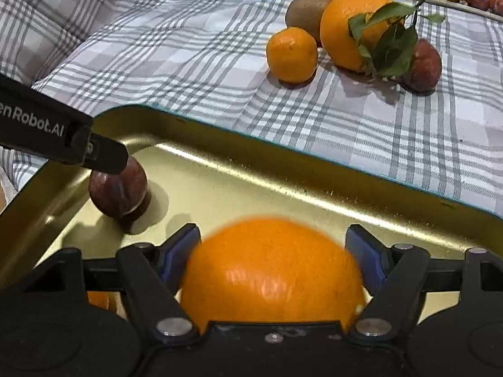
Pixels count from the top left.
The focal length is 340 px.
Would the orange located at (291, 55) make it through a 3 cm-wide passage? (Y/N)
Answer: N
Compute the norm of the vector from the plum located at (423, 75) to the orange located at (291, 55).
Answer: I get 10.3 cm.
